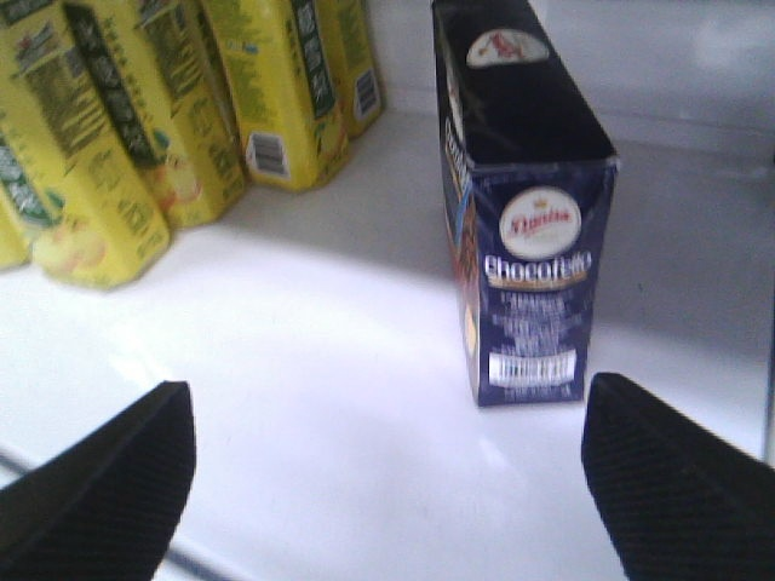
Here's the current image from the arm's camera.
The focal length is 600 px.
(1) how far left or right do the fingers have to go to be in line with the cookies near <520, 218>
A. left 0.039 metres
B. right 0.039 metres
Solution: B. right 0.039 metres
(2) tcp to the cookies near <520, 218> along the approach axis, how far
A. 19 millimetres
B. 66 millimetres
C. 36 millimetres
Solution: B. 66 millimetres
